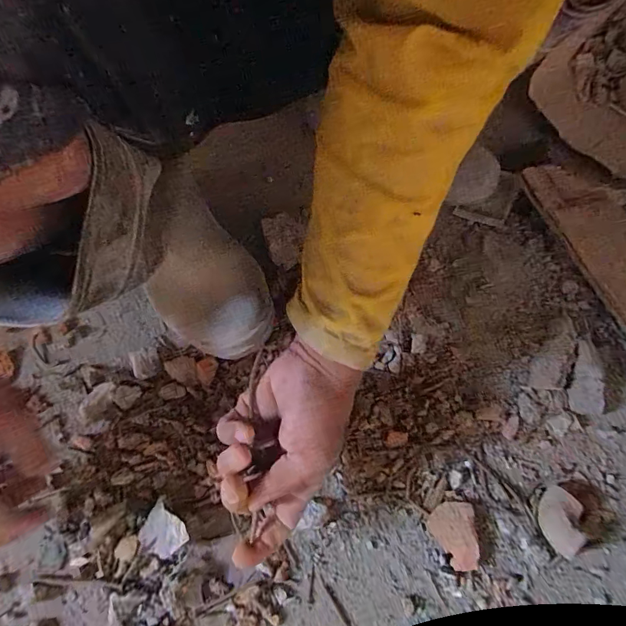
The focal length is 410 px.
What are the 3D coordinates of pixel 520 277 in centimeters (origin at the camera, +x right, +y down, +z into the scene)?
(22.6, -3.8, 44.8)

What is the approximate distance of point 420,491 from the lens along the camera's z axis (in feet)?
1.189

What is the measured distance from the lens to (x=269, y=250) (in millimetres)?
453

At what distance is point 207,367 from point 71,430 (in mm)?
137

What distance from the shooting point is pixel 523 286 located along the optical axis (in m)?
0.441

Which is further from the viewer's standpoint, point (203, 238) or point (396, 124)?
point (203, 238)

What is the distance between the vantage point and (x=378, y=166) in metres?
0.242

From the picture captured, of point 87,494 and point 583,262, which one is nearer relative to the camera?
point 87,494

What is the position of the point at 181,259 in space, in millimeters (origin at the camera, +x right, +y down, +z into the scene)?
(-123, -50, 385)

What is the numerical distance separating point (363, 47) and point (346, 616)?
403 millimetres

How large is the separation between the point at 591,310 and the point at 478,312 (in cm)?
11.2

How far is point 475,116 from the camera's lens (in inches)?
10.03

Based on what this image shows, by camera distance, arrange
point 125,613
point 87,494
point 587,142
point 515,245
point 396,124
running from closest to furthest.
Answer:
1. point 396,124
2. point 125,613
3. point 87,494
4. point 515,245
5. point 587,142

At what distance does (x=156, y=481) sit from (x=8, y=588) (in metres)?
0.132

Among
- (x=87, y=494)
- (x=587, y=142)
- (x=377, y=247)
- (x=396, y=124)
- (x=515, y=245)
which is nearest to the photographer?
(x=396, y=124)

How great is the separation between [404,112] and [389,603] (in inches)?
14.23

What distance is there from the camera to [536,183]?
18.30 inches

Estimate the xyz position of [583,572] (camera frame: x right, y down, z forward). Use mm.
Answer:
(227, 217, 344)

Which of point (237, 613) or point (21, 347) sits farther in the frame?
point (21, 347)

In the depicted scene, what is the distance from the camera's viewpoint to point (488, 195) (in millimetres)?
484

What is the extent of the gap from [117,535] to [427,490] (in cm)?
26.6

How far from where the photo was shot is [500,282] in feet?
1.467

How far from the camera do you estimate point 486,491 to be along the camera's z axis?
365mm
